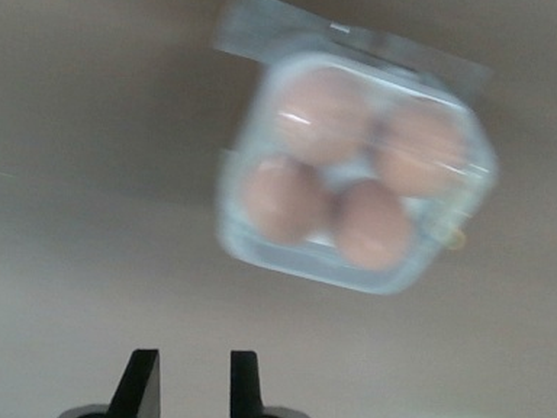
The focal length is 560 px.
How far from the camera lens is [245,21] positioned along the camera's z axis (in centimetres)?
25.2

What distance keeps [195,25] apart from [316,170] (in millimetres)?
89

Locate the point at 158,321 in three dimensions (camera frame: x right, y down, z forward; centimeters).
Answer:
(-8.0, 7.4, 37.2)

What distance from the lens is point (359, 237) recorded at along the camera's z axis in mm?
286

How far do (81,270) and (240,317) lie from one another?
4.24 inches

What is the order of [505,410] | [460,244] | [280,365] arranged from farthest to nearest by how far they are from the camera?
1. [505,410]
2. [280,365]
3. [460,244]

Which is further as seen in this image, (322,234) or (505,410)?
(505,410)

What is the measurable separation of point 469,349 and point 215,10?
0.31m

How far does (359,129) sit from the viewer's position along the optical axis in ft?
0.85

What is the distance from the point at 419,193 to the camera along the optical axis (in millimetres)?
276

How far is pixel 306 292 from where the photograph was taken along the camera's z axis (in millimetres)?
370

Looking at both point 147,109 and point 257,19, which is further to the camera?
point 147,109

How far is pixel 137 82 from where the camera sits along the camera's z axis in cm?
26.5

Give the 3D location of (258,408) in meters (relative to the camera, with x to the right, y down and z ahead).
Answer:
(-0.005, 0.045, 0.130)

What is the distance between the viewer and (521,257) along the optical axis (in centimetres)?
37.0

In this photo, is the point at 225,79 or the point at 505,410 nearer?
the point at 225,79

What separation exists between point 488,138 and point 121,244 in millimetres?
214

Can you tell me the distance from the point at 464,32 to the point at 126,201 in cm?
19.4

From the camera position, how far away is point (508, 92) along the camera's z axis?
0.29 m

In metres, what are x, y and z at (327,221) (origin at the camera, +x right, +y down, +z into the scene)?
(0.024, 0.006, 0.286)

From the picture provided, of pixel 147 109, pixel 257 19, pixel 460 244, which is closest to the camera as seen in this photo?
pixel 257 19

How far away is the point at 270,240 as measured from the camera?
11.39 inches

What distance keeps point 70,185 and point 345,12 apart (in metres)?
0.17
